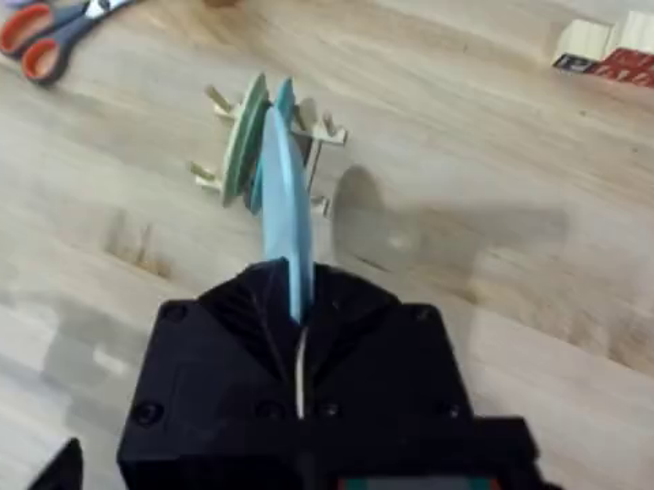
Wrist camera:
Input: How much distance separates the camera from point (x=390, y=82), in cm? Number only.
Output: 46.6
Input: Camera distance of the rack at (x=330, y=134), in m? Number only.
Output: 0.453
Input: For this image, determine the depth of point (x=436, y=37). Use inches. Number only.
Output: 18.3
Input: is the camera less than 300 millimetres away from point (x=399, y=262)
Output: No.
